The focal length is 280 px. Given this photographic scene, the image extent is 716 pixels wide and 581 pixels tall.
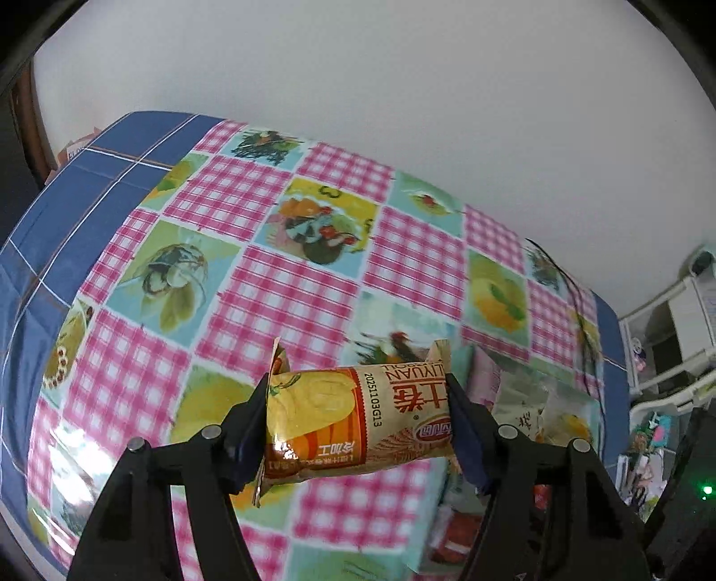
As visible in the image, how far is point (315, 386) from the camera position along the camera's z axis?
90mm

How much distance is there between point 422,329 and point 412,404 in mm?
197

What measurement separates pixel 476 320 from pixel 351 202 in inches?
8.15

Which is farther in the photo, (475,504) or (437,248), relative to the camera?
(437,248)

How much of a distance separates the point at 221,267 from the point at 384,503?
26.6cm

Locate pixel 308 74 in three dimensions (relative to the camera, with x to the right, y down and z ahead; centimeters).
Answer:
(-6.9, -33.3, 28.3)

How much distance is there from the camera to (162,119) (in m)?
0.32

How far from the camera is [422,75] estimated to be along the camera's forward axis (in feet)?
0.86

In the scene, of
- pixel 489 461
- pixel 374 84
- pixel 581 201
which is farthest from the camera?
pixel 581 201

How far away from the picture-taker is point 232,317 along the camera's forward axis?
0.23m

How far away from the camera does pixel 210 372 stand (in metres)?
0.20

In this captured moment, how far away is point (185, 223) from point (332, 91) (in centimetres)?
26.8

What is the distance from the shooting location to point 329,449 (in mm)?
81

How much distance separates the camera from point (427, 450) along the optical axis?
89 mm

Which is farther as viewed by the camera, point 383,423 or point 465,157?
point 465,157

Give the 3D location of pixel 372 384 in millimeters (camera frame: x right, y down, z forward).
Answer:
(6, 27, 93)

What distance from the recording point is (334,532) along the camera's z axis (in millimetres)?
172

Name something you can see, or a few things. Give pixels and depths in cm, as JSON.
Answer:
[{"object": "orange snack packet", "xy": [354, 425], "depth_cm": 8.4}]
